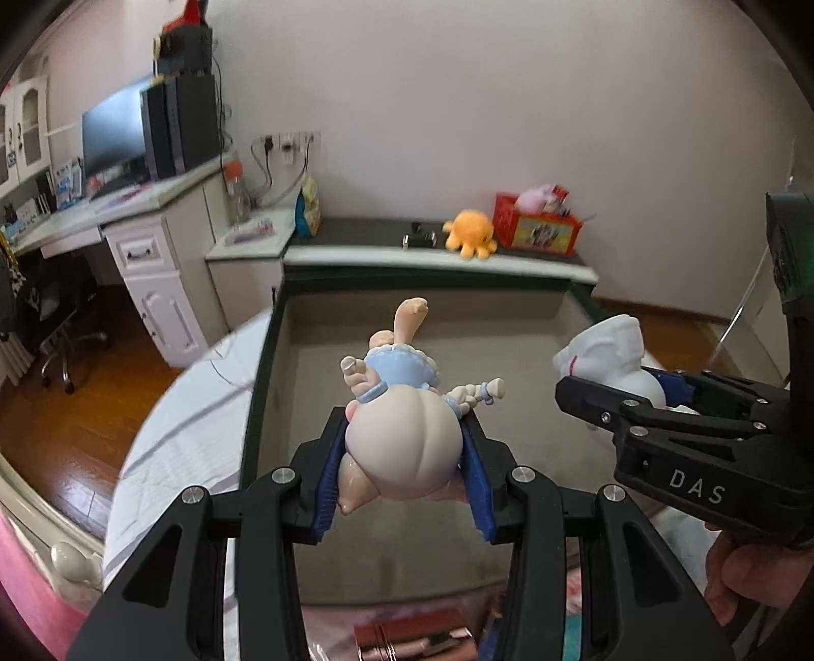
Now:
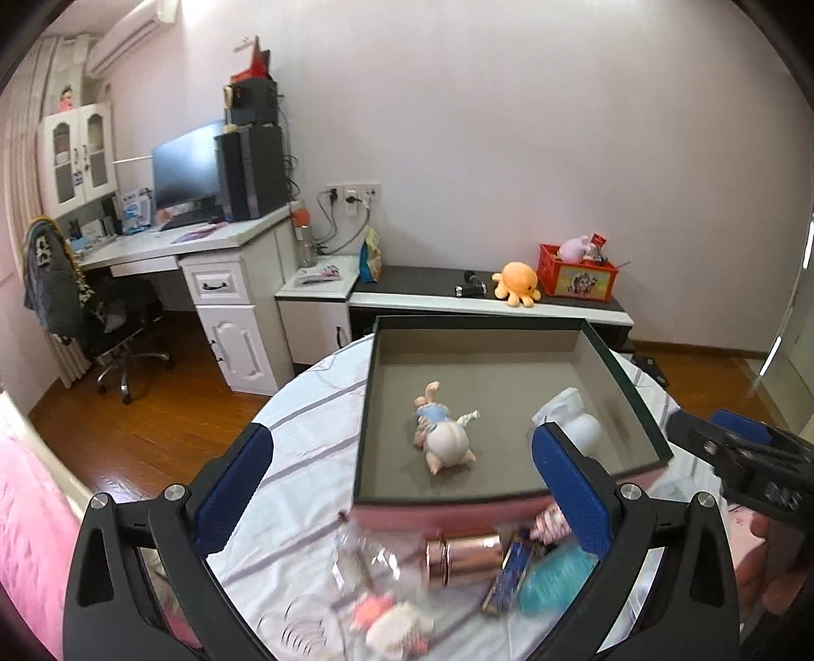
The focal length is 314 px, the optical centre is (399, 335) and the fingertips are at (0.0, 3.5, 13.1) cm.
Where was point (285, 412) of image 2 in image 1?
[169, 425]
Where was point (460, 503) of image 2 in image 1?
[405, 602]
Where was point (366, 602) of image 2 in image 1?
out of view
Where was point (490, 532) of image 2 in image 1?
[454, 629]
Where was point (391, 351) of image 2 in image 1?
[309, 324]
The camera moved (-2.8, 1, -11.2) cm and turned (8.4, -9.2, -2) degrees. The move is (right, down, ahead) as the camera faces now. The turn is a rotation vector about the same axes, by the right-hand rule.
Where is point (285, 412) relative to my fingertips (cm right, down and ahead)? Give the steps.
Same point in image 1: (169, 425)
Lens distortion: too large to triangulate
Estimated depth: about 31.8 cm
Right of the camera: about -12.4 cm
Down from the camera: about 8.4 cm
From the fingertips = (right, down, depth) - fingertips = (-12.4, 8.4, 31.8) - (0.0, 3.5, 13.1) = (-12.4, 4.9, 18.7) cm
Between the fingers? no
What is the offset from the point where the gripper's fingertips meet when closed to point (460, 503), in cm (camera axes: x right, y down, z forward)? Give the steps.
Same point in image 1: (405, 602)
Lens distortion: too large to triangulate
Estimated depth: about 19.0 cm
Right of the camera: about 4.2 cm
Down from the camera: about 11.6 cm
From the fingertips = (right, down, depth) - fingertips = (4.2, 11.6, 19.0) - (0.0, 3.5, 13.1) = (4.2, 8.1, 5.9) cm
Between the fingers? no
